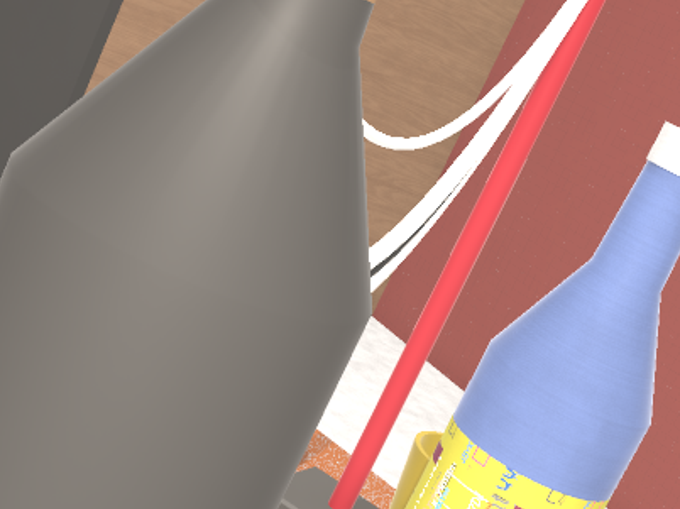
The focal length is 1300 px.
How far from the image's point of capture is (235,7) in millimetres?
273

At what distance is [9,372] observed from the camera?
0.868 ft

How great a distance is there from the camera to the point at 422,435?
676 mm

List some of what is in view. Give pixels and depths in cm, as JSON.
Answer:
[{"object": "bottle", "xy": [538, 459], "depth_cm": 52.2}]

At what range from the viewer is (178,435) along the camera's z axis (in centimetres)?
26.3

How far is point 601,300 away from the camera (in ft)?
1.73

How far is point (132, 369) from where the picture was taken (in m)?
0.26
